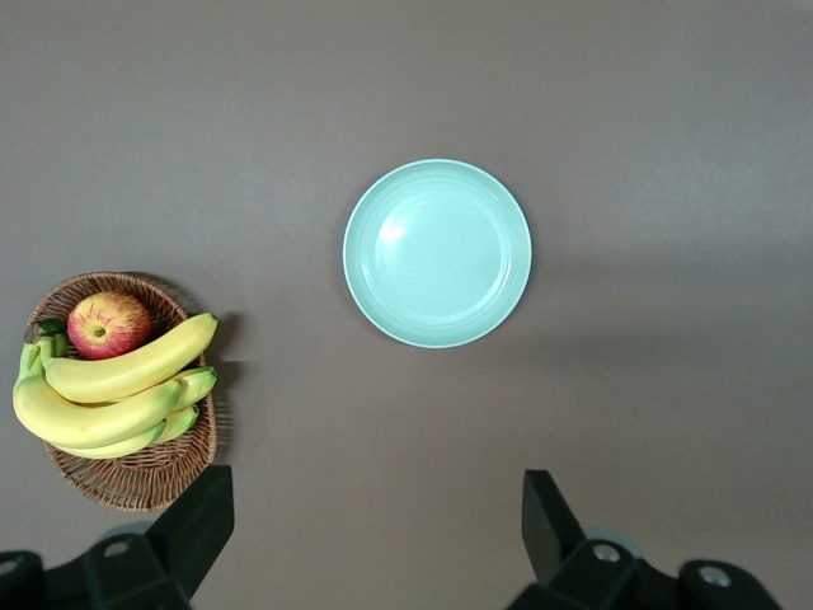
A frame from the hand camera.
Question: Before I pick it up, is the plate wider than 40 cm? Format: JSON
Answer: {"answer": false}

